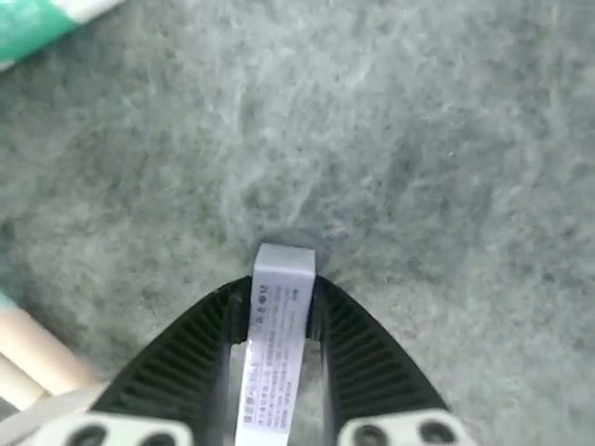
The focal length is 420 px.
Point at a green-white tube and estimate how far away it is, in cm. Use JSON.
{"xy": [42, 24], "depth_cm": 9.1}
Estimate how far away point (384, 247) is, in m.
0.122
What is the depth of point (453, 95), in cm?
10.7
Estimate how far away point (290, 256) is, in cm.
11.6
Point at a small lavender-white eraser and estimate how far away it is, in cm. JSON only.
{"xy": [279, 321], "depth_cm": 11.6}
